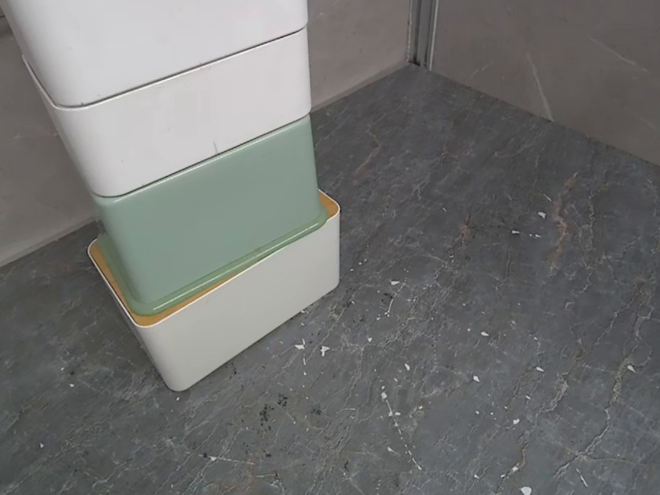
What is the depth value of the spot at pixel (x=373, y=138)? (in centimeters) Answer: 72.5 centimeters
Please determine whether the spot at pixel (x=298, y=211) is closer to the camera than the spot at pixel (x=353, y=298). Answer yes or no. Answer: Yes
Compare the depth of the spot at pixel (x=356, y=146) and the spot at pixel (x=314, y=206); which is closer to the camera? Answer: The spot at pixel (x=314, y=206)
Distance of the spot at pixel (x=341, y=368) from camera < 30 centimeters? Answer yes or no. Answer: No
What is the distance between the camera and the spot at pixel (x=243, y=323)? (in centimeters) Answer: 43.7 centimeters
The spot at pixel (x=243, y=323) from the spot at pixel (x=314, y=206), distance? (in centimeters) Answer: 12.0 centimeters
